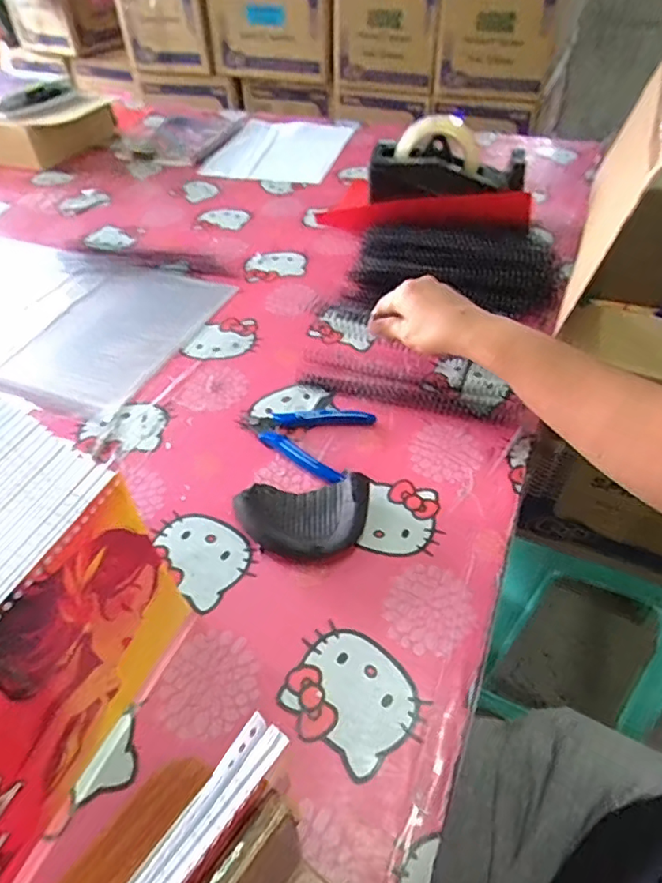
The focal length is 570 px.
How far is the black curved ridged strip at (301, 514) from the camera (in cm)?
43.6
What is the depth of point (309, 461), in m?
0.505
